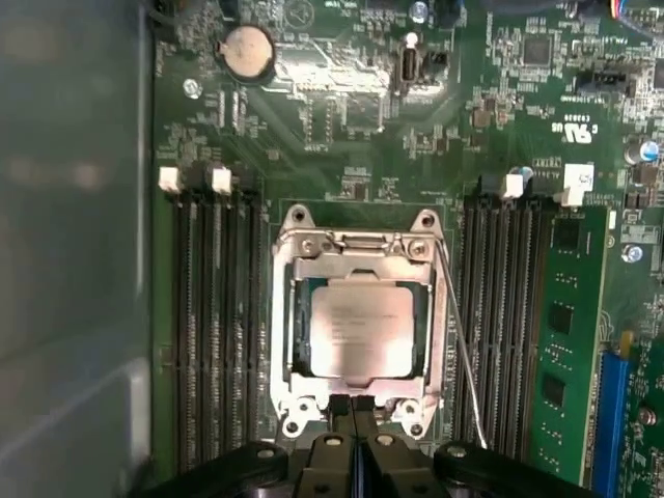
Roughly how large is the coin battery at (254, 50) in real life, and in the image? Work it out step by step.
True size ≈ 2.3 cm
Opposite edges: (230, 74), (270, 35)
Apparent size = √((270 − 230)² + (74 − 35)²) = 56 px
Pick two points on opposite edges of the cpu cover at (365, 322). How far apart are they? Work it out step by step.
True size ≈ 7.5 cm
Opposite edges: (271, 321), (445, 324)
Apparent size = √((445 − 271)² + (324 − 321)²) = 174 px
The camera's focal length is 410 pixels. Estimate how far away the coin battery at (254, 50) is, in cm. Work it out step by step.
Depth = focal length × true size / apparent size = 410 × 2.3 / 56 = 16.8 cm
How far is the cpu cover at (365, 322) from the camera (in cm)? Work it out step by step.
Depth = focal length × true size / apparent size = 410 × 7.5 / 174 = 17.7 cm
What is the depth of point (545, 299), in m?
0.173
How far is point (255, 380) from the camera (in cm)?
18.1
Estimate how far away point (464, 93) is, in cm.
17.6
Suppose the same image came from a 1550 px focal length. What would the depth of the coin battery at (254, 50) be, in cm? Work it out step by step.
Depth = focal length × true size / apparent size = 1550 × 2.3 / 56 = 63.7 cm
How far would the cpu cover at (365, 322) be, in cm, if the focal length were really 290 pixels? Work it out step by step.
Depth = focal length × true size / apparent size = 290 × 7.5 / 174 = 12.5 cm
